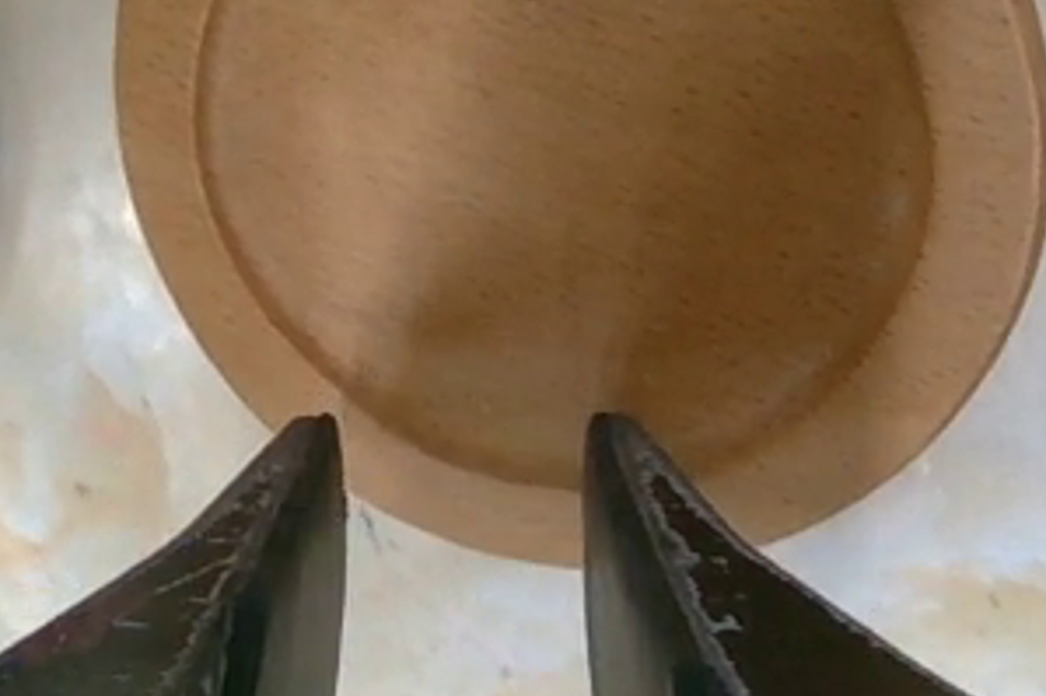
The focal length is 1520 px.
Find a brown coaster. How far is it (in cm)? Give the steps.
Location: (582, 75)
Edge pixels: (128, 155), (1041, 45)
Span in the image = sqrt((1041 - 128)**2 + (155 - 45)**2) = 920 px
Physical span ~ 8.8 cm
Depth = focal length * physical span / span in the image = 1520 * 8.8 / 920 = 14.5 cm
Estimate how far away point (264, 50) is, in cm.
14.7
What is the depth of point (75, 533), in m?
0.185
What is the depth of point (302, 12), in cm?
14.5
